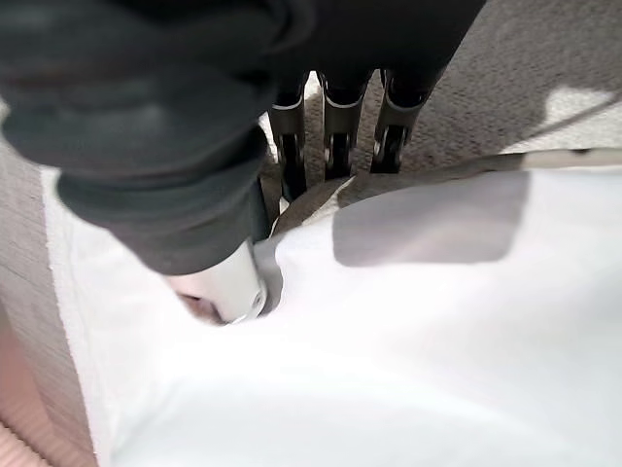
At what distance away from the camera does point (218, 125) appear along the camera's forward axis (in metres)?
0.06

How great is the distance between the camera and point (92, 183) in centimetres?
7.2

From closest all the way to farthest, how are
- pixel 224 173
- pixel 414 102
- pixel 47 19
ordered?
1. pixel 47 19
2. pixel 224 173
3. pixel 414 102

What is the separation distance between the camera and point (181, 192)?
2.61 inches

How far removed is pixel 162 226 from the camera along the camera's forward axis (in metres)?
0.07

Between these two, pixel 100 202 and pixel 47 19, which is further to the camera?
pixel 100 202

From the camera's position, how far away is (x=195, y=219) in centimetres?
7.2

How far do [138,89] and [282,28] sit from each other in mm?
30

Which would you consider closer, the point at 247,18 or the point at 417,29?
the point at 247,18

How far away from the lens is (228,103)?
0.06 m

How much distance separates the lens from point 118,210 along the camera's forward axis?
72 mm

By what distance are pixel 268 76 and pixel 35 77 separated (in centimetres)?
4.6

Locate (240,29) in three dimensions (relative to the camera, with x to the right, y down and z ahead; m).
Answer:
(-0.010, -0.038, 0.054)

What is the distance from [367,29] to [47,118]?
0.253 feet

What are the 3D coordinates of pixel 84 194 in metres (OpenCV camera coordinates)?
(-0.051, -0.013, 0.073)

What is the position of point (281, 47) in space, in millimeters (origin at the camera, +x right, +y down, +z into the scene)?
(-3, -42, 64)

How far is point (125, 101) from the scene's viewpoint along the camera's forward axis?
0.198 ft

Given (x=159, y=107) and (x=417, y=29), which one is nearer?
(x=159, y=107)

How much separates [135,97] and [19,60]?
0.02 metres

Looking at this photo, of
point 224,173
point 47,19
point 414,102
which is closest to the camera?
point 47,19

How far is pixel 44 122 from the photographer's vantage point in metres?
0.06
